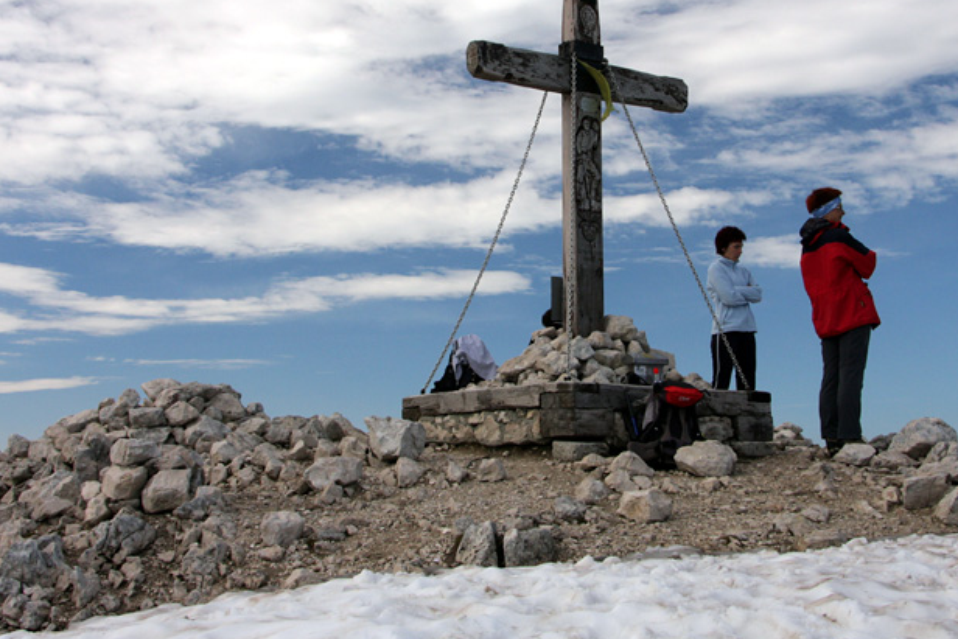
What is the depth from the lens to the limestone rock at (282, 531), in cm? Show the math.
Opposite edges: (259, 529), (304, 529)
Physical span across the view ≈ 27.2 cm
Span in the image = 304 − 259 = 45 px
Focal length ≈ 950 px
Depth = focal length × physical span ÷ span in the image = 950 × 27.2 ÷ 45 = 574.2 cm
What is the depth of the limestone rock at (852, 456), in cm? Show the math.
Opposite edges: (834, 456), (874, 455)
Physical span across the view ≈ 33.6 cm
Span in the image = √((874 − 834)² + (456 − 455)²) = 40 px
Depth = focal length × physical span ÷ span in the image = 950 × 33.6 ÷ 40 = 798.0 cm
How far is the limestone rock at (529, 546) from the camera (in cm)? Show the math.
Opposite edges: (503, 545), (555, 545)
Physical span across the view ≈ 29.3 cm
Span in the image = 555 − 503 = 52 px
Depth = focal length × physical span ÷ span in the image = 950 × 29.3 ÷ 52 = 535.3 cm
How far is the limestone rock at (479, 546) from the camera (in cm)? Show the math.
Opposite edges: (485, 521), (485, 566)
Physical span across the view ≈ 25.3 cm
Span in the image = 566 − 521 = 45 px
Depth = focal length × physical span ÷ span in the image = 950 × 25.3 ÷ 45 = 534.1 cm
